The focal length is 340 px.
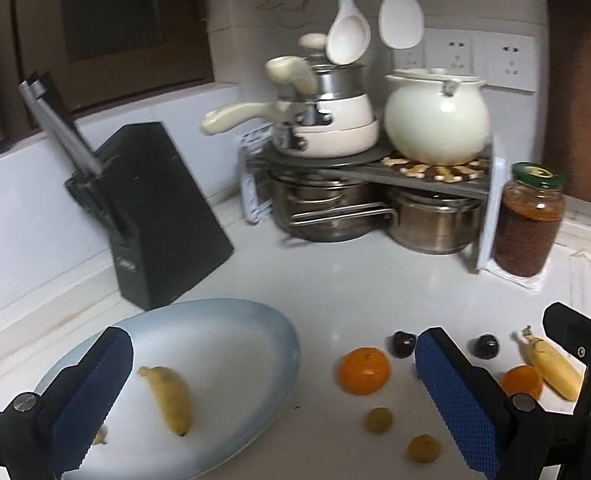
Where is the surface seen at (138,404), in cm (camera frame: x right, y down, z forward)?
(-15.6, 16.8, 29.4)

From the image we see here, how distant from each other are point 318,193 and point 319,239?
8.0cm

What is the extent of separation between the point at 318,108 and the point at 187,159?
230 millimetres

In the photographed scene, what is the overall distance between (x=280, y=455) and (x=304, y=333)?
6.04 inches

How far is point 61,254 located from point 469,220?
0.59 metres

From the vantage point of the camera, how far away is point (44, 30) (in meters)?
0.32

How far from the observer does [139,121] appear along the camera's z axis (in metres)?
0.45

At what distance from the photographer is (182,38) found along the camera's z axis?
20.49 inches

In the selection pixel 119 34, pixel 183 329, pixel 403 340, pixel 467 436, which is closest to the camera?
pixel 467 436

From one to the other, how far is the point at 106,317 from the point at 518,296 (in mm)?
564

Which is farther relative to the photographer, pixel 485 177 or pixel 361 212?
pixel 361 212

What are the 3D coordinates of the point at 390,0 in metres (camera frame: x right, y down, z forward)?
(0.144, -0.343, 0.395)

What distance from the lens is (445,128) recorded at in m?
0.41

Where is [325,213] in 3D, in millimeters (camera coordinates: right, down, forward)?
(42, -38, 489)

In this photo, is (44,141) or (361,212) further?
(361,212)

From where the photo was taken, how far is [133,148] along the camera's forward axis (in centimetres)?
33.7

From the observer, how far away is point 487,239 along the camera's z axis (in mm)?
397

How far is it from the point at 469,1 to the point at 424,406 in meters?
0.57

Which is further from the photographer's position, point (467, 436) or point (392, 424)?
point (392, 424)

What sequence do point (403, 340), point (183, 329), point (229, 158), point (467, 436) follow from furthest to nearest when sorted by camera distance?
point (229, 158)
point (183, 329)
point (403, 340)
point (467, 436)

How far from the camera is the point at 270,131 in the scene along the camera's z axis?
23.22 inches

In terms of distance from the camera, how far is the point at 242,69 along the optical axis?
56.7 cm

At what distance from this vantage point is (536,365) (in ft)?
0.91
